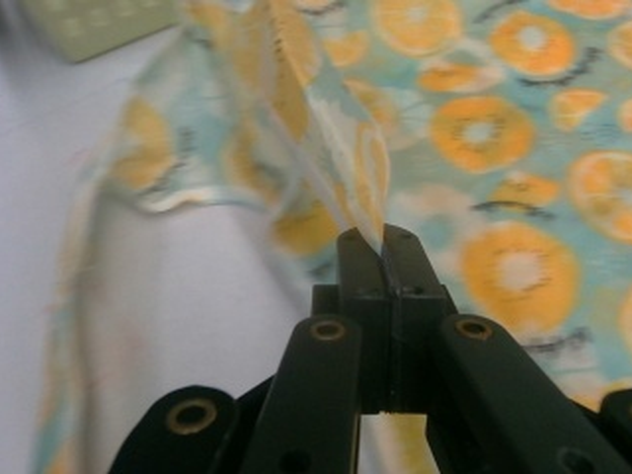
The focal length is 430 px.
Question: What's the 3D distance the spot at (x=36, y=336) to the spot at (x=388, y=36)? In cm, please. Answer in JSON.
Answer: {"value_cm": 22.8}

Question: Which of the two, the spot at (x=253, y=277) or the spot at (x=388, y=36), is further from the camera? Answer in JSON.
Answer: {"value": "spot at (x=388, y=36)"}

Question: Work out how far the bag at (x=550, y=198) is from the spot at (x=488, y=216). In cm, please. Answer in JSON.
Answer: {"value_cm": 2.9}

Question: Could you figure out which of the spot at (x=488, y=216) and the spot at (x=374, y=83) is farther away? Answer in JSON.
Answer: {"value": "spot at (x=374, y=83)"}

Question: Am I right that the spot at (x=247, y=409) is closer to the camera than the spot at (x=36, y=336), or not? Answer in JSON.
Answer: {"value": true}

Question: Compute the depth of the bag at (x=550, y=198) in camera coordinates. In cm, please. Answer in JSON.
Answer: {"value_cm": 18.2}

